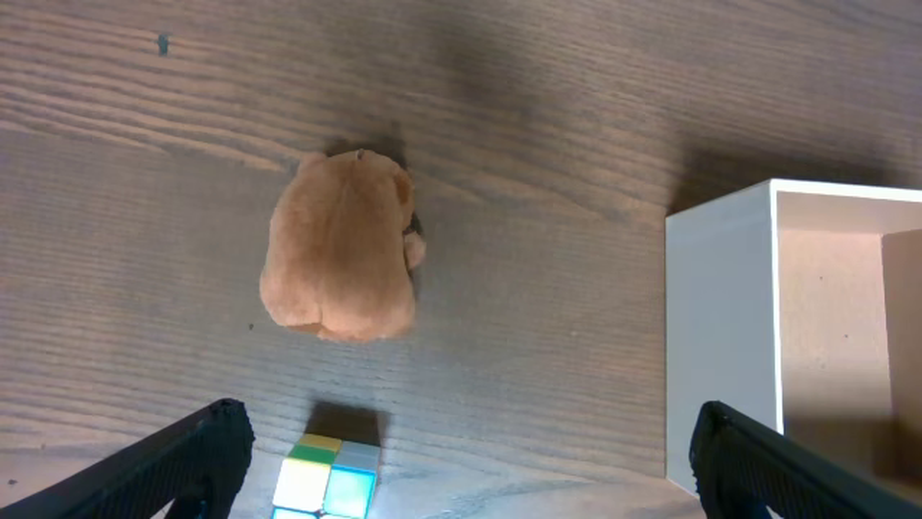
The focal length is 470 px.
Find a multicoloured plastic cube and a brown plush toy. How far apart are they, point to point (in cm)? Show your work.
Multicoloured plastic cube: at (327, 476), depth ≈ 25.4 cm
Brown plush toy: at (343, 254), depth ≈ 23.1 cm
Offset across the image ≈ 12.1 cm
Depth offset = 25.4 - 23.1 = 2.3 cm
Distance = √(offset across the image² + depth offset²) = √(12.1² + 2.3²) = 12.3 cm
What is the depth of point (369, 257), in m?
0.236
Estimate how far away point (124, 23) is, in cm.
31.0
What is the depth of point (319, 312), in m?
0.238
